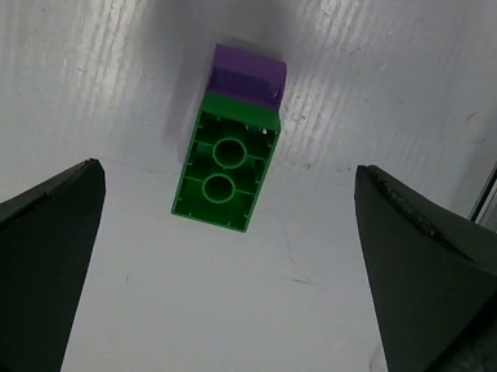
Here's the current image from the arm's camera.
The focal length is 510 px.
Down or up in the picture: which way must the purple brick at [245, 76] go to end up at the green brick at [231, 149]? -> Down.
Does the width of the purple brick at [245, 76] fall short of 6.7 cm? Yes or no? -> Yes.
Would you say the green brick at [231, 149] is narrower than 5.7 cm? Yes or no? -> Yes.
